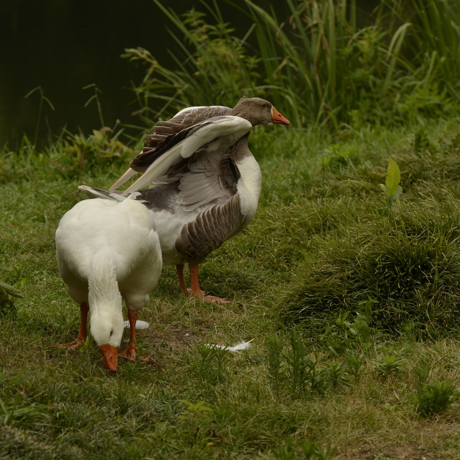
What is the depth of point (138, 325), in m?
8.66
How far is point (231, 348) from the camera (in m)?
7.97
